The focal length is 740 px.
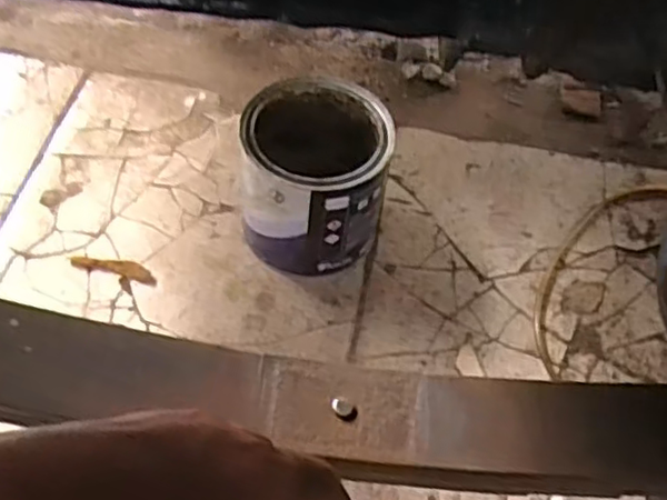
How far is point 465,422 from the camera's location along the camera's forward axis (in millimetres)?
449

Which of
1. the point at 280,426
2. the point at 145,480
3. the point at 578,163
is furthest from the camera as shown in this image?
the point at 578,163

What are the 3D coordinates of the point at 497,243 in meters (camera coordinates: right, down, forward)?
(0.181, -0.007, 0.810)

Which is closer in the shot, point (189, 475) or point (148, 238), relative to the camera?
point (189, 475)

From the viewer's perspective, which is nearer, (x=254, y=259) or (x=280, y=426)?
(x=280, y=426)

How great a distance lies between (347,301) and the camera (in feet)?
2.50

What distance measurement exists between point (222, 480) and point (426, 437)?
24.4 centimetres

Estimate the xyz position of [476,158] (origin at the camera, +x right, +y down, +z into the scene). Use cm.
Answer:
(17.0, -10.9, 87.1)

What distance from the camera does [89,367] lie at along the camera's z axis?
0.42 meters

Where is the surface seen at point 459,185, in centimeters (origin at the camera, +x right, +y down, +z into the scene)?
(14.7, -7.6, 85.2)

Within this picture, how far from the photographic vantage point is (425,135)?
886mm

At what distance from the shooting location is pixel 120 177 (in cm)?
81.1

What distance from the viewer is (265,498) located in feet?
0.77

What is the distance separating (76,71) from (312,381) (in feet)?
1.94

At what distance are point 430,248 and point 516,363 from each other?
153mm

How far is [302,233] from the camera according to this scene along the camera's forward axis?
69.9cm

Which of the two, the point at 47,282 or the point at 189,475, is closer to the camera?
the point at 189,475

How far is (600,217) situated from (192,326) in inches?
18.41

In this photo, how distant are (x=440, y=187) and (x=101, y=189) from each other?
37.8cm

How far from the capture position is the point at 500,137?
88.3 cm

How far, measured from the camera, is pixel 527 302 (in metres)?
0.77

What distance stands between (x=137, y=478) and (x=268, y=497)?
54mm

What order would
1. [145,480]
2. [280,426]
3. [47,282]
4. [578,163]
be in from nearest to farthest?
[145,480]
[280,426]
[47,282]
[578,163]
